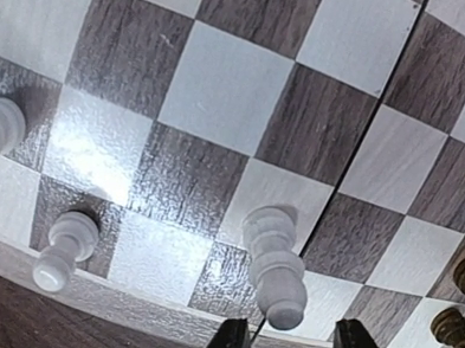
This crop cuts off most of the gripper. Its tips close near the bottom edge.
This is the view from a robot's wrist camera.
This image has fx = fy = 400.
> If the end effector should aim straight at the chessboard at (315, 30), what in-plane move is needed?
0.3 inches right and 2.6 inches up
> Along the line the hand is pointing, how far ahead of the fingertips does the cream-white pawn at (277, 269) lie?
0.5 inches
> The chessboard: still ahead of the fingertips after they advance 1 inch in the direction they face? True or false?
True
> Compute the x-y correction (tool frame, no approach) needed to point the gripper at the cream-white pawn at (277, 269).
0.1 inches left and 0.6 inches up
